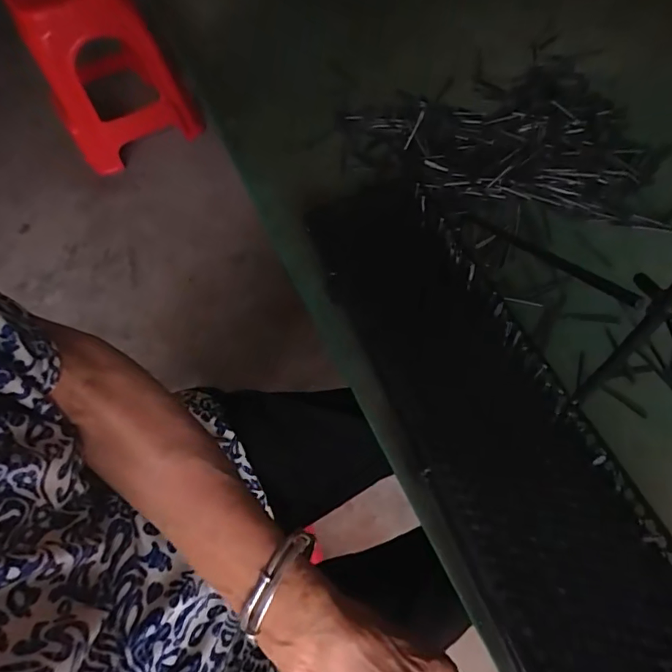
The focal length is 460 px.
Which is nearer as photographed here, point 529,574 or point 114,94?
point 529,574

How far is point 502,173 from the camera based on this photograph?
0.568m

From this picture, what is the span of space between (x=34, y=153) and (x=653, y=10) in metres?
1.968

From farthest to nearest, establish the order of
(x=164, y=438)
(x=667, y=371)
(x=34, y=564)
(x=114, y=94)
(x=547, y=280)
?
1. (x=114, y=94)
2. (x=547, y=280)
3. (x=667, y=371)
4. (x=164, y=438)
5. (x=34, y=564)

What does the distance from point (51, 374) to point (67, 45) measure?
4.582ft

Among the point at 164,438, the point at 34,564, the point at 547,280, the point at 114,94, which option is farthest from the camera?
the point at 114,94

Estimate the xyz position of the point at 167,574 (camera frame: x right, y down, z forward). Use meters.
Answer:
(-0.118, 0.167, 0.356)

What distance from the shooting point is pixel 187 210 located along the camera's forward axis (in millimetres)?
1482

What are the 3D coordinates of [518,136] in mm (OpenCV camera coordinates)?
(253, -276, 595)

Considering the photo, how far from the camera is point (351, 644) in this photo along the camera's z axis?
0.830ft

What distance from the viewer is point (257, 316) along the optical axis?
1369mm

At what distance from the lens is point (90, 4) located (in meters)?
1.289

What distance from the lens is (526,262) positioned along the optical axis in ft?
1.703

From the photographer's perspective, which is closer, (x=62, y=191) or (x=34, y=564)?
(x=34, y=564)

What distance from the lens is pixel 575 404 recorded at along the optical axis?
1.277ft

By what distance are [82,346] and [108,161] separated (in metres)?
1.425

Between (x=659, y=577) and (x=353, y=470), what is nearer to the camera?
(x=659, y=577)

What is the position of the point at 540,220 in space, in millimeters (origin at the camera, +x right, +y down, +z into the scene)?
(261, -149, 559)

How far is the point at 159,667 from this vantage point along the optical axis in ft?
1.102

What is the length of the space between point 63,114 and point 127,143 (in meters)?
0.220

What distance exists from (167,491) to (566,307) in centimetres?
43.1

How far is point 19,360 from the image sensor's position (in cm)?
28.2

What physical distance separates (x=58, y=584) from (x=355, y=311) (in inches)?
13.38
